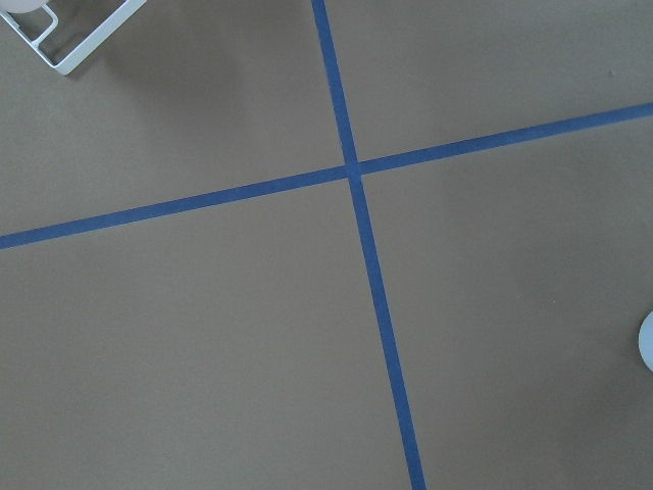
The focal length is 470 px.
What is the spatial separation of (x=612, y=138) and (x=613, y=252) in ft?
0.281

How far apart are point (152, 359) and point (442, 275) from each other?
0.227 metres

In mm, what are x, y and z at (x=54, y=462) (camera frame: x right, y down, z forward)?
(-206, 163, 356)

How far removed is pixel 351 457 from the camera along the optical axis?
350 mm

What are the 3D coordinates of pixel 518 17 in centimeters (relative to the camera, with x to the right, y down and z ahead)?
(14.6, -17.5, 36.1)

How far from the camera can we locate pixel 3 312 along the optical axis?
14.28 inches

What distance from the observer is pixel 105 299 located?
0.361m

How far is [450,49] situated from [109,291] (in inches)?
12.52

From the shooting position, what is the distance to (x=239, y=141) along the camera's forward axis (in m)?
0.363

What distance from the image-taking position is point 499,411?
0.348 metres

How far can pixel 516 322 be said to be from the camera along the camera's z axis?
0.350 meters

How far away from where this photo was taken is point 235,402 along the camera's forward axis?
1.163ft

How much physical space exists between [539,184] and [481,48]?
0.112 m

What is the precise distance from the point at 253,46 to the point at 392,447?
321 mm

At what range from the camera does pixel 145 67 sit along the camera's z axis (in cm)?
36.8

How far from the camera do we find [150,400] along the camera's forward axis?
0.356 meters

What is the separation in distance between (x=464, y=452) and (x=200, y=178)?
28.4 cm

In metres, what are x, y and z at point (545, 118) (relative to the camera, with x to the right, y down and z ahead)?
(0.164, -0.097, 0.357)
